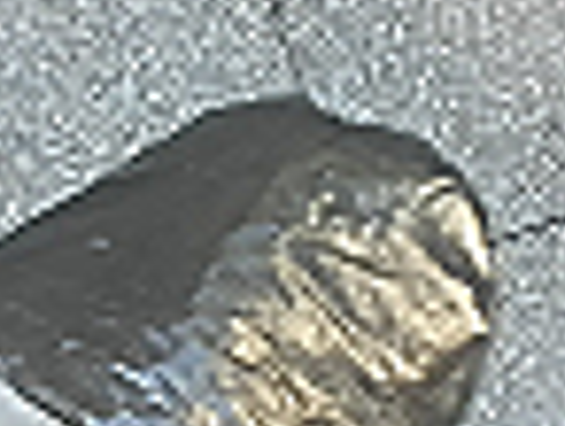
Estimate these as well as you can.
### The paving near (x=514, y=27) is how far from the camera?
That's 116.7 cm.

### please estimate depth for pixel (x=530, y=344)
105.8 cm from the camera.

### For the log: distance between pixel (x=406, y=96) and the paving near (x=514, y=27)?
Roughly 24.9 cm in a straight line.

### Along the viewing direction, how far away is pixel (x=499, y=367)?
Maybe 103.4 cm.

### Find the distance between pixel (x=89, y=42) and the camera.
96.6 cm or so.

